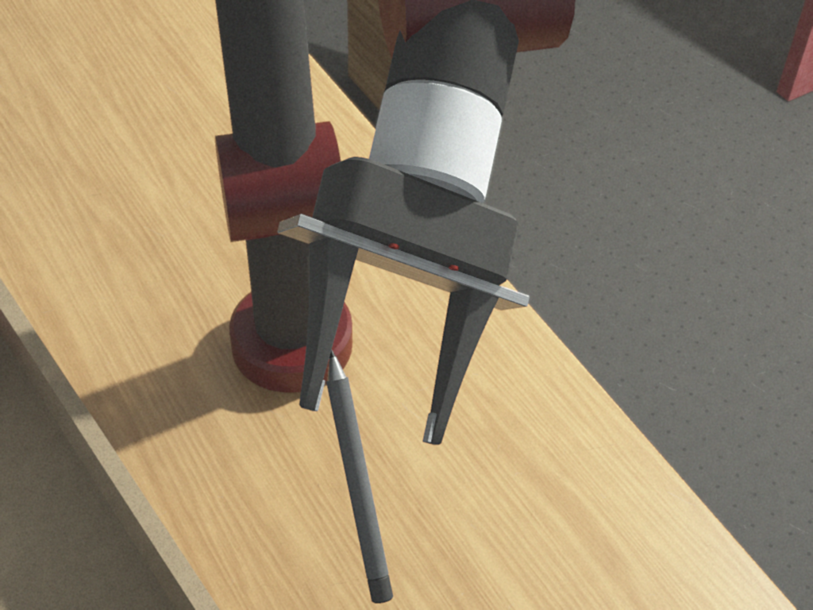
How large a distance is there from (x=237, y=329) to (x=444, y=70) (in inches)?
19.48

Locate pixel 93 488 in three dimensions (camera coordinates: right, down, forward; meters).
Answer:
(-0.247, 0.145, 0.974)

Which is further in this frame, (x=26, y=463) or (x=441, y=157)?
(x=26, y=463)

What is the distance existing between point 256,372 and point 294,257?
0.427 ft

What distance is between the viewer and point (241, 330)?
1.042 m

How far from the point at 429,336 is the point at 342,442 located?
0.515 meters

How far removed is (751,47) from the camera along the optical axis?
7.825 feet

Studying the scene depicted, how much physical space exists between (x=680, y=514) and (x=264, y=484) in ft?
1.082

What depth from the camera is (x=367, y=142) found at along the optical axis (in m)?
1.252

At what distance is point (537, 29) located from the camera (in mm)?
622

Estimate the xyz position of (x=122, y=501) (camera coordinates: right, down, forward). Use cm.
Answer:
(-20.6, 14.2, 89.7)

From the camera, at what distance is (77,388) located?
41.03 inches

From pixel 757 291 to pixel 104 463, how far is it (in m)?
1.329

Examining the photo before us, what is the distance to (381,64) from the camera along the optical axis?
2150 millimetres

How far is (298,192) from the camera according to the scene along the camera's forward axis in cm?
89.2

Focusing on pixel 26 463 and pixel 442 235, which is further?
pixel 26 463

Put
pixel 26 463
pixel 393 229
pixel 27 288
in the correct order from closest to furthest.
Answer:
pixel 393 229
pixel 26 463
pixel 27 288

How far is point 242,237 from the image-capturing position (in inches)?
35.82

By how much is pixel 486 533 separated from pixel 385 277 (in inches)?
10.94

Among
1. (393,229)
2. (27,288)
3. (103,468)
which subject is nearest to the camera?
(393,229)

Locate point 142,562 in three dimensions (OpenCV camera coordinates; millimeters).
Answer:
(-199, 194, 933)

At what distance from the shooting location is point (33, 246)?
45.18 inches
